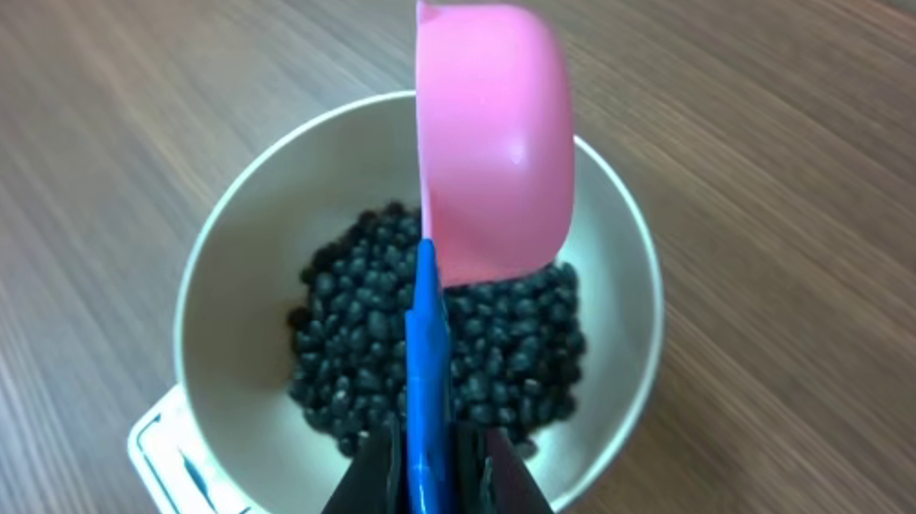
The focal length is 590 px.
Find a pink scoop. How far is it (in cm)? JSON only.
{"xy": [495, 128], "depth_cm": 11.6}
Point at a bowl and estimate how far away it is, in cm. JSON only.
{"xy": [336, 168], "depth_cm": 25.5}
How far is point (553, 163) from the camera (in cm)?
11.8
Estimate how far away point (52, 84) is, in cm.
42.5
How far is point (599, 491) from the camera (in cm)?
25.8
